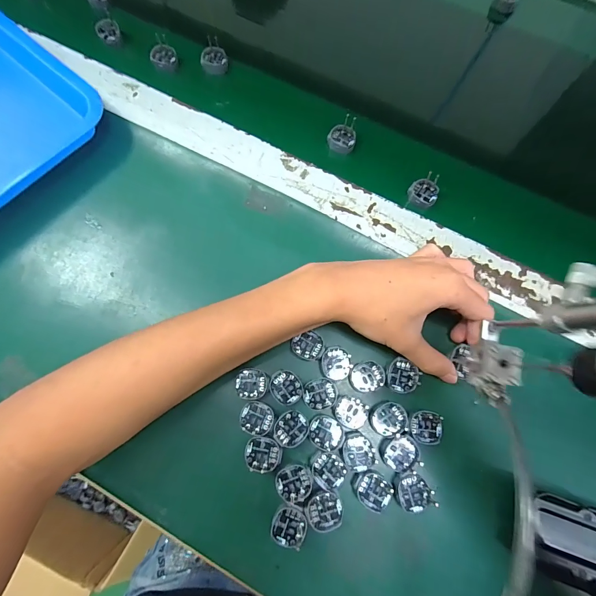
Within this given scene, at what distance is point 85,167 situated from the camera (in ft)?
1.102

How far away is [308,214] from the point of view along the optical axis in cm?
31.7

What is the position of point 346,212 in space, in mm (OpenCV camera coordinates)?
(48, -85, 325)

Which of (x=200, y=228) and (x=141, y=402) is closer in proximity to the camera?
(x=141, y=402)

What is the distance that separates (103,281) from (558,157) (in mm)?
807

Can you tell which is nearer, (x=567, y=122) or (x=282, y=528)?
(x=282, y=528)

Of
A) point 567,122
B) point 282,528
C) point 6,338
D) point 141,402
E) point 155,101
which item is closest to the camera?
point 141,402

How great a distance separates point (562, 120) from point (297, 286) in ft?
2.171

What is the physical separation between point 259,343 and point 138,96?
0.318 metres

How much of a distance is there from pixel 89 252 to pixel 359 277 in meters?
0.252

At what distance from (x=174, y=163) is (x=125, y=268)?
0.384ft

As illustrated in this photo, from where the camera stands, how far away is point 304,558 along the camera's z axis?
25.0 centimetres

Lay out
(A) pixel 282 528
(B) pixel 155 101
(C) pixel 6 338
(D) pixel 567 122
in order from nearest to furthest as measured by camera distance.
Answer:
(A) pixel 282 528 → (C) pixel 6 338 → (B) pixel 155 101 → (D) pixel 567 122

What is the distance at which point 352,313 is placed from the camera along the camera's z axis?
9.59 inches

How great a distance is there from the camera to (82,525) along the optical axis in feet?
2.704

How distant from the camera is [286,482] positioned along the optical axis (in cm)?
25.2

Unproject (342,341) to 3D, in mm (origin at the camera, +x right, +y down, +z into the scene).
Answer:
(38, 37, 282)

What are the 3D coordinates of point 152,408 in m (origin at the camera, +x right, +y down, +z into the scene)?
(-0.103, 0.077, 0.231)

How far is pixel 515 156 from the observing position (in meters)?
0.674

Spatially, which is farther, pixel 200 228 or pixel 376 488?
pixel 200 228

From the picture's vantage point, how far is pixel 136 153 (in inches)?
13.41

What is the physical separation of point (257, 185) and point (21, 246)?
0.765 feet

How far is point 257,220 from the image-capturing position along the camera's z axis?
0.314 meters
